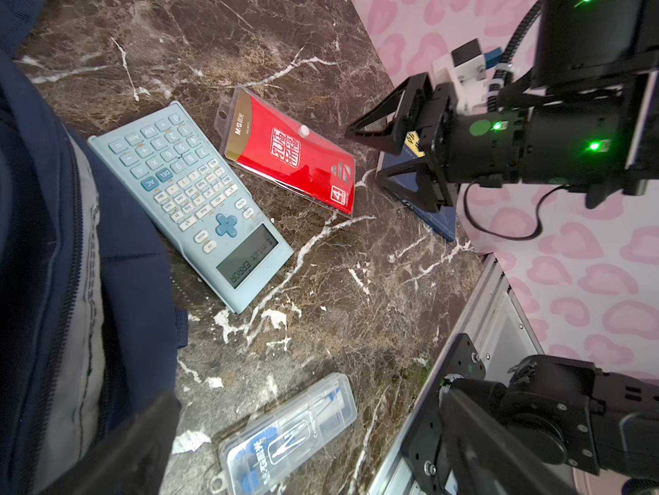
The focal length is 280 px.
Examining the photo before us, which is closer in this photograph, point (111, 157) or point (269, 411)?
point (111, 157)

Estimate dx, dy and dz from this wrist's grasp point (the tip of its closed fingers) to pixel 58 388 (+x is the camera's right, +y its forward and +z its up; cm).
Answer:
(-10.1, 0.9, -0.3)

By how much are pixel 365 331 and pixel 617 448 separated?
8.29 inches

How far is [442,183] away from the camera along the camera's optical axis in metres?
0.278

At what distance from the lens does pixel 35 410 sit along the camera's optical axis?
0.097 meters

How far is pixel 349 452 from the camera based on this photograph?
0.893 ft

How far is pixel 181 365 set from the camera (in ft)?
0.653

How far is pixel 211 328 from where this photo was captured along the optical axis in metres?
0.218

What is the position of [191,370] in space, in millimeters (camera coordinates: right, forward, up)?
(-106, 203, -87)

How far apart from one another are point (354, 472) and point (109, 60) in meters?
0.410

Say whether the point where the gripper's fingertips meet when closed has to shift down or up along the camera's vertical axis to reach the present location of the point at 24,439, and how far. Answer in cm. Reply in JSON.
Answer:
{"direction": "down", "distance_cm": 1.7}

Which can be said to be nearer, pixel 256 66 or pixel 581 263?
pixel 256 66

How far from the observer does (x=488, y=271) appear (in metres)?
0.553

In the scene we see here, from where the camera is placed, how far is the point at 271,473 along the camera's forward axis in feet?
0.678

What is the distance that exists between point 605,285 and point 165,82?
69.4 cm

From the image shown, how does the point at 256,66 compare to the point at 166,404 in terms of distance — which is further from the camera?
the point at 256,66

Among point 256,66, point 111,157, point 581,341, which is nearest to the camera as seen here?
point 111,157

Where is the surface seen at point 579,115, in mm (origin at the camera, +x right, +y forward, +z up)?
(173, 208, 86)

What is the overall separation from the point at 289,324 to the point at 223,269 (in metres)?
0.083

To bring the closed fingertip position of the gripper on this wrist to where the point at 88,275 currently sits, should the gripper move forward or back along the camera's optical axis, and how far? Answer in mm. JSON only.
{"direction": "forward", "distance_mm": 26}

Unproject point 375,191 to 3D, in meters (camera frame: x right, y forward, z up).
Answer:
(0.063, 0.397, 0.074)

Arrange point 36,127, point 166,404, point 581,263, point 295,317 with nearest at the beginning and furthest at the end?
point 166,404 → point 36,127 → point 295,317 → point 581,263

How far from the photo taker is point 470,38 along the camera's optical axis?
1.536ft

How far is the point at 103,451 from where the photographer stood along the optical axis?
63 millimetres

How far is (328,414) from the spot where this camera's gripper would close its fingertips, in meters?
0.177

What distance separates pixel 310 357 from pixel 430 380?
19.2cm

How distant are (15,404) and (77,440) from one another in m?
0.028
